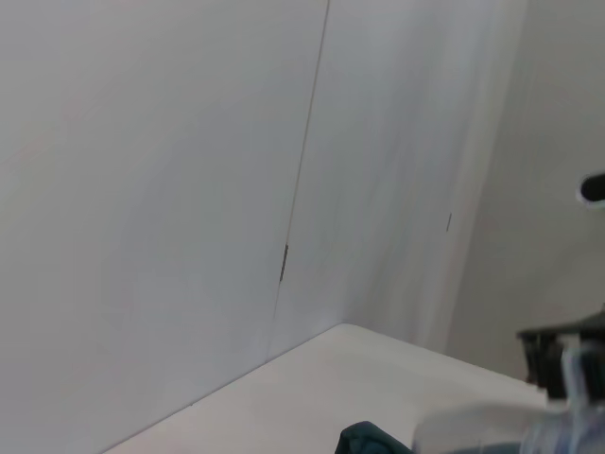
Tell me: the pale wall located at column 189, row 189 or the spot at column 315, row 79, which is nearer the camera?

The pale wall located at column 189, row 189 is closest.

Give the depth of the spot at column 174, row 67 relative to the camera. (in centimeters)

The depth is 41.9 centimeters.

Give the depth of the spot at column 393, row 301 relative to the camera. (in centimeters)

Approximately 107.6 centimeters.

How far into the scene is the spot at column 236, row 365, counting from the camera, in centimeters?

Maybe 61.4 centimeters.

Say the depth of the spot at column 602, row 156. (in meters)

The depth is 1.478 meters.

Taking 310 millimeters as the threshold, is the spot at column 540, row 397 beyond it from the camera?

Yes.

